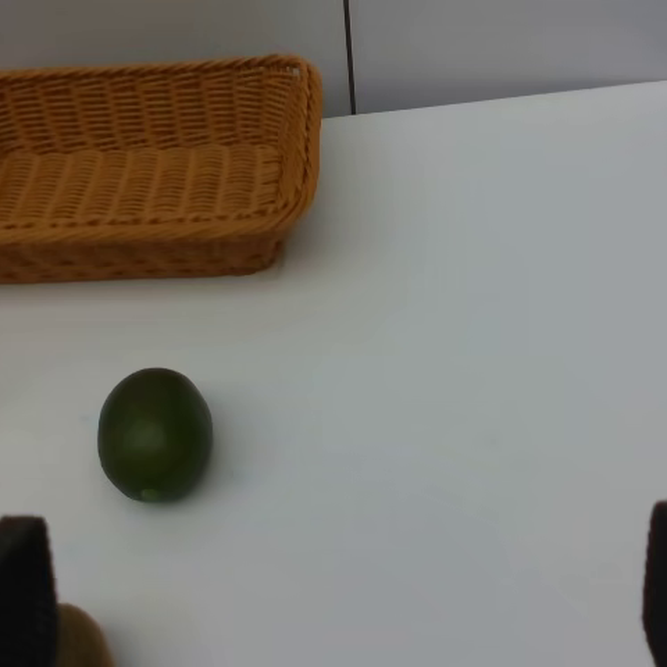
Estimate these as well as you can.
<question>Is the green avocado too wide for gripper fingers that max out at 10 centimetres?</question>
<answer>No</answer>
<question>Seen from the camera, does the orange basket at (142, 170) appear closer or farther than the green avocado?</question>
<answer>Farther</answer>
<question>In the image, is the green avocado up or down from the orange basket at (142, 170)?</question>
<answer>Down</answer>
